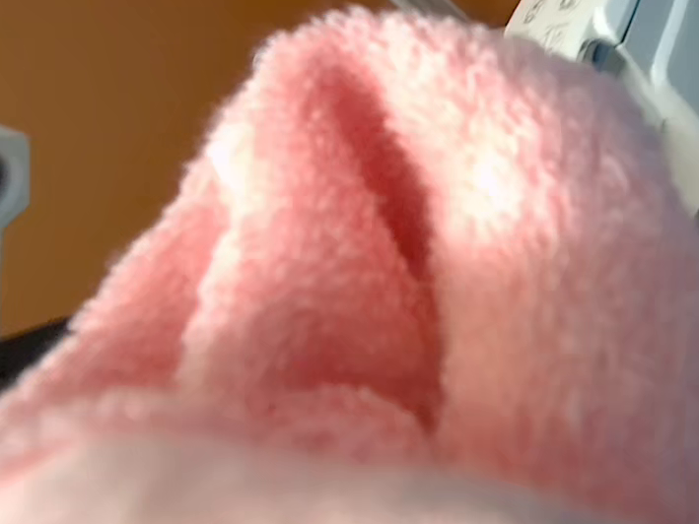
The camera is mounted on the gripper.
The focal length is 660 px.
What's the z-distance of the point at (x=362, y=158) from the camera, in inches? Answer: 2.9 in
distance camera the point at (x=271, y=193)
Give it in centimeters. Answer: 7.2 cm
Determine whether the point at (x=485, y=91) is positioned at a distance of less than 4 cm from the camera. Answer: nope
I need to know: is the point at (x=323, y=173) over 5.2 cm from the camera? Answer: yep
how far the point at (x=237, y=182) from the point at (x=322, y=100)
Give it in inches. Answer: 0.5 in
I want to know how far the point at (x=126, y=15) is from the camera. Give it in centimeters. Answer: 83.3 cm
